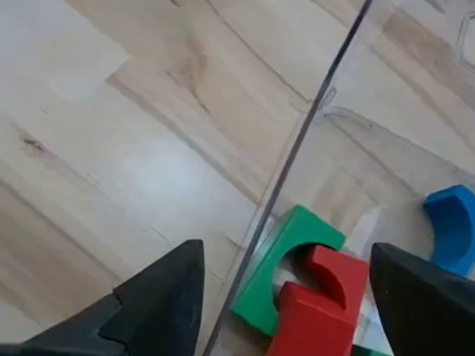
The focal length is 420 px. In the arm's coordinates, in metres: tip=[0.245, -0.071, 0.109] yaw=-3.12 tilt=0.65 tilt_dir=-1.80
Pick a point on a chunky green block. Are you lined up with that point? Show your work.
Chunky green block: at (301, 230)
Going straight down, the gripper lands at: (234, 278)
Error right in the picture ≈ 0.029 m
Error up in the picture ≈ 0.022 m
Picture right, in the arm's axes = (cos(yaw), sin(yaw)) = (cos(-3.12), sin(-3.12)) = (-1.000, -0.022)
Picture up, in the arm's axes = (-sin(yaw), cos(yaw)) = (0.022, -1.000)
Move = error right × picture right + error up × picture up = 0.029 × (-1.000, -0.022) + 0.022 × (0.022, -1.000) = (-0.029, -0.023) m
Goal = tip + move = (0.245, -0.071) + (-0.029, -0.023) = (0.216, -0.094) m
Distance to move = √((-0.029)² + (-0.023)²) = 0.037 m
Lined up (within 0.02 m)? 0.037 ≥ 0.02, so no
